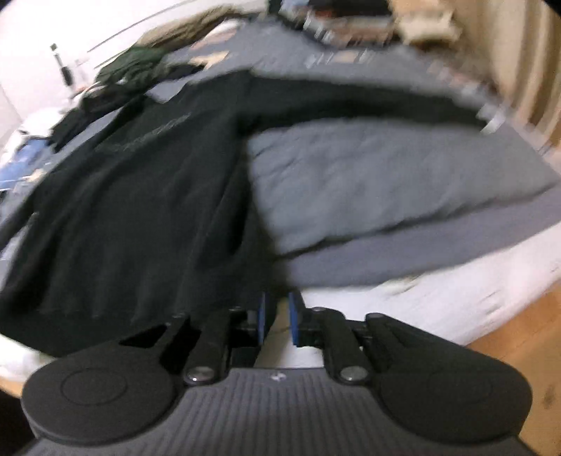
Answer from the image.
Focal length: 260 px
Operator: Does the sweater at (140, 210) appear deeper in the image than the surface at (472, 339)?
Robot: Yep.
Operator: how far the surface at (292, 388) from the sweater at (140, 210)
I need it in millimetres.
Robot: Around 321 millimeters.
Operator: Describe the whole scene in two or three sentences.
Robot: A dark long-sleeved garment is spread out on a grey quilted cover, with one sleeve reaching to the right. More folded or piled items lie toward the back, and a wooden-looking floor shows at the lower right. Two black gripper fingers are visible at the bottom of the view.
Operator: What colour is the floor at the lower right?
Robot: Light brown
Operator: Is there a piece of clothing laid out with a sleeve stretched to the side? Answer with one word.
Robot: Yes
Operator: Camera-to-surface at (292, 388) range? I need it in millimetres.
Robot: Around 52 millimeters.
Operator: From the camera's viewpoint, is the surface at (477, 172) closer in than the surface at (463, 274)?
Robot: Nope.
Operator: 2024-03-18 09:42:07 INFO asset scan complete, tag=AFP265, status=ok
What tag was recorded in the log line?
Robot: The recorded tag is AFP265.
